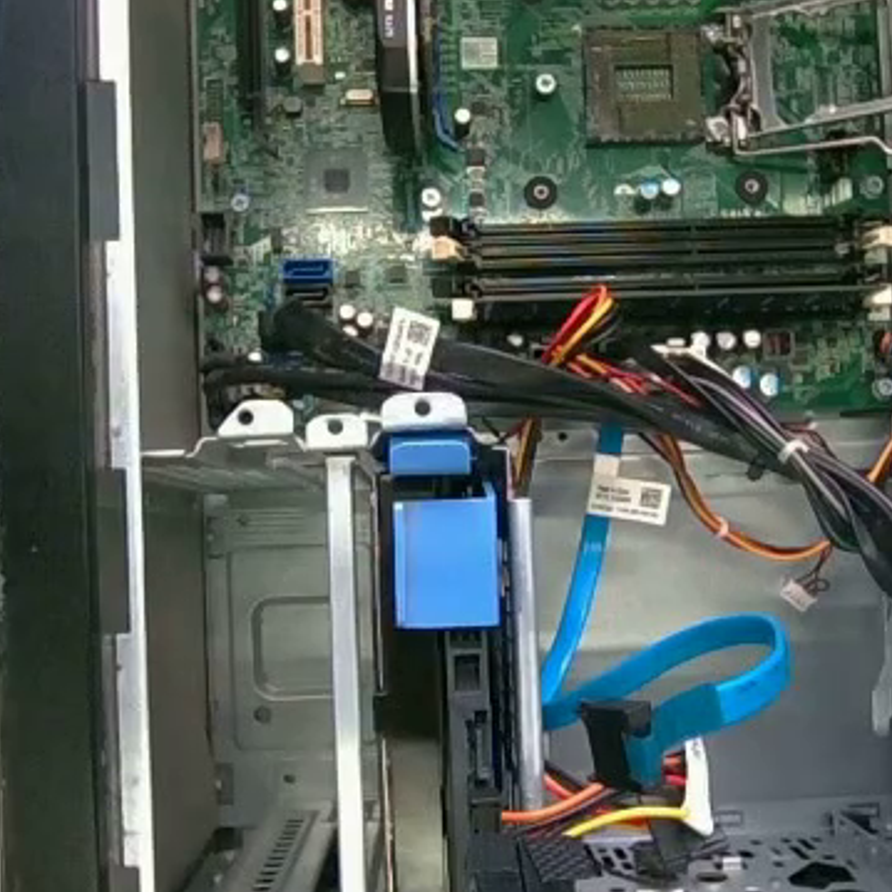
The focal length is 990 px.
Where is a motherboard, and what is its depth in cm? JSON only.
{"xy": [465, 93], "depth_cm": 35.0}
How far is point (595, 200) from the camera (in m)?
0.349
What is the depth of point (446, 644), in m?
0.207
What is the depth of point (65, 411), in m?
0.184
